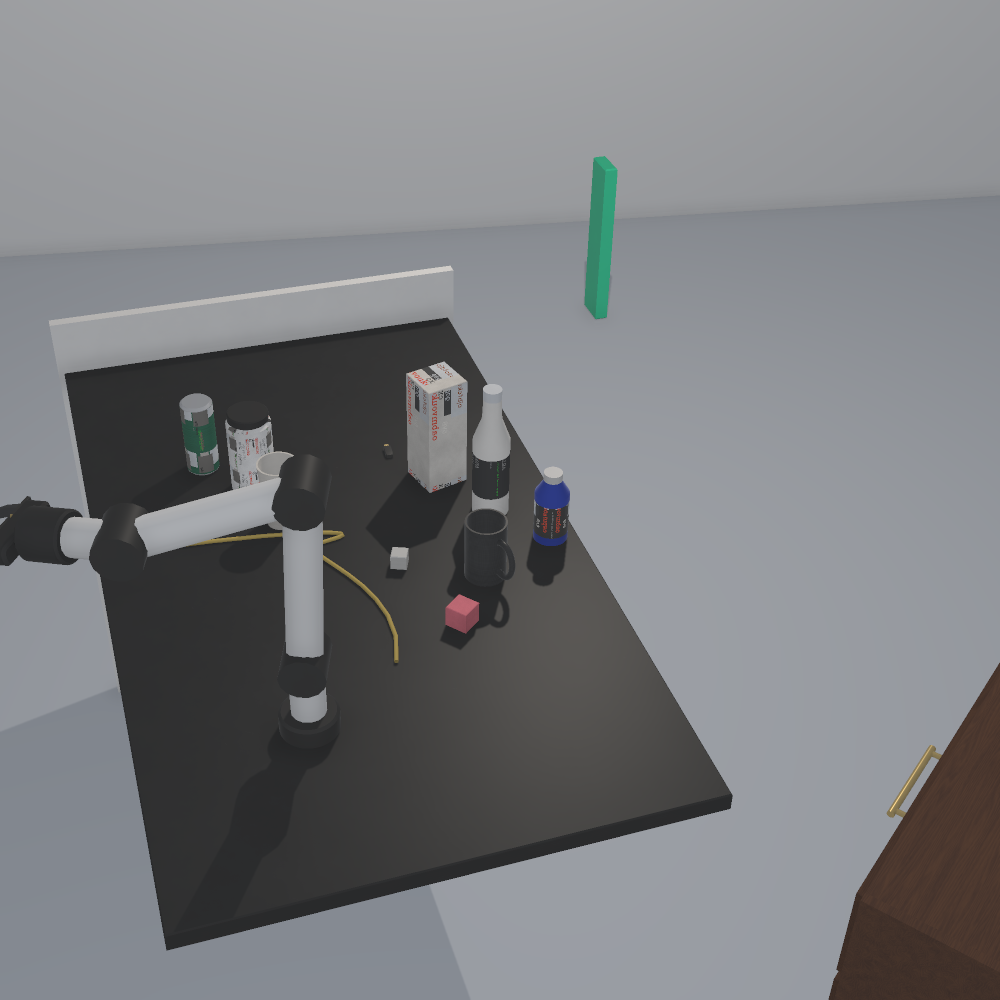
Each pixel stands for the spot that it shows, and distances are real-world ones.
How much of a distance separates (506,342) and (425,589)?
7.393ft

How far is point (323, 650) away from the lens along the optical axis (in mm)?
1915

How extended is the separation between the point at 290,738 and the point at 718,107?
350.5 cm

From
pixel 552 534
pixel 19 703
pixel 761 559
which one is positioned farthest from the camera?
pixel 761 559

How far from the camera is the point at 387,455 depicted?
250.5 centimetres

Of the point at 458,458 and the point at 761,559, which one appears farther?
the point at 761,559

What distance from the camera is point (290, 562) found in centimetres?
179.8

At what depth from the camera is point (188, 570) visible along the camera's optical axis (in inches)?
89.00

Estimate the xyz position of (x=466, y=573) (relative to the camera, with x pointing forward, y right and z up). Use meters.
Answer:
(2.251, -0.051, -0.113)

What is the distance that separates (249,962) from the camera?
104.31 inches

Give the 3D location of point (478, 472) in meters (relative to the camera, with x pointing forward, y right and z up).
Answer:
(2.332, -0.034, 0.044)

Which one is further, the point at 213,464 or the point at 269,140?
the point at 269,140

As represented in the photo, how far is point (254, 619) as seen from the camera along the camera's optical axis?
2174 millimetres

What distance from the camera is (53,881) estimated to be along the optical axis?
2.784m

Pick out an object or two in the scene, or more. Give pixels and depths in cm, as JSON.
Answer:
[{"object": "can", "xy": [199, 434], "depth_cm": 240.4}, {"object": "box", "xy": [436, 426], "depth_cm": 236.1}]

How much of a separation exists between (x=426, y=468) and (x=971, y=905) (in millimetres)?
1097

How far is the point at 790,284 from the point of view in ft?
15.516

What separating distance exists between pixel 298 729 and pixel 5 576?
1.793 m
